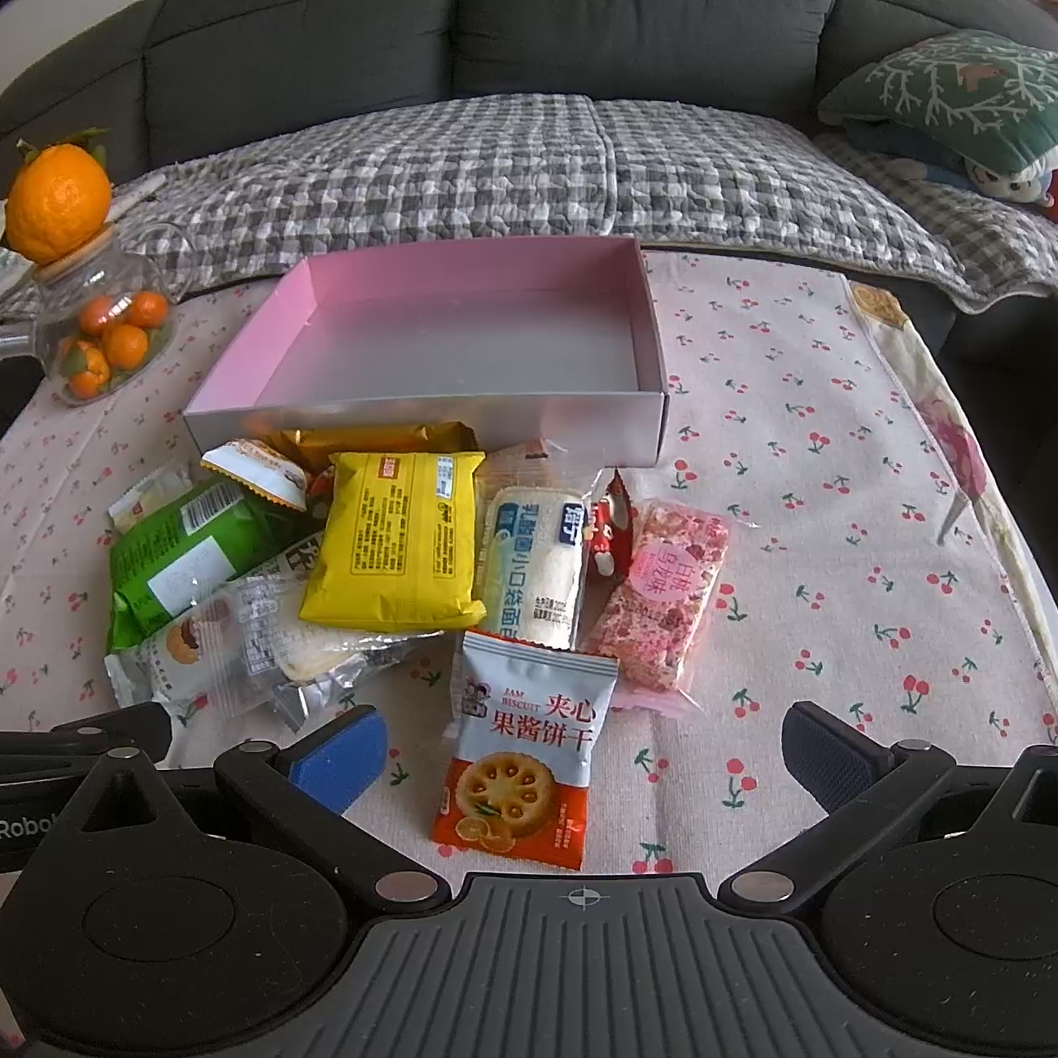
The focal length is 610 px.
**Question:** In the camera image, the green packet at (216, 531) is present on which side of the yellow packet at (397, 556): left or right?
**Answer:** Left.

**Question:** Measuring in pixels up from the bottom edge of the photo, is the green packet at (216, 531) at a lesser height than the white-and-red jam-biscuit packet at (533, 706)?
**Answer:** No.

